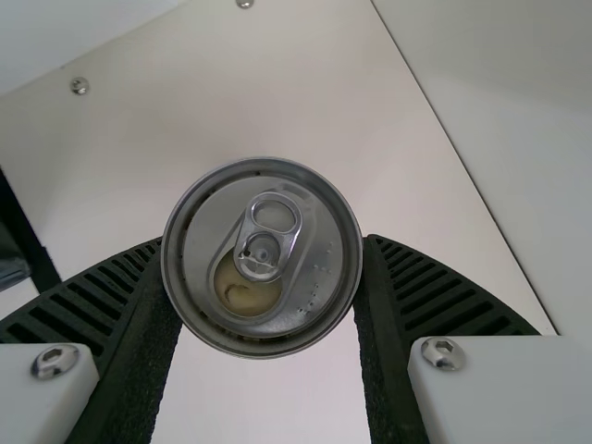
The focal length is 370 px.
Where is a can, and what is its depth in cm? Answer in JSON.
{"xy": [262, 247], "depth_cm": 9.5}
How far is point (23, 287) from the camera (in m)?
0.26
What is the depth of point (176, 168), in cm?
26.0
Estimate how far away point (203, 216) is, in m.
0.10
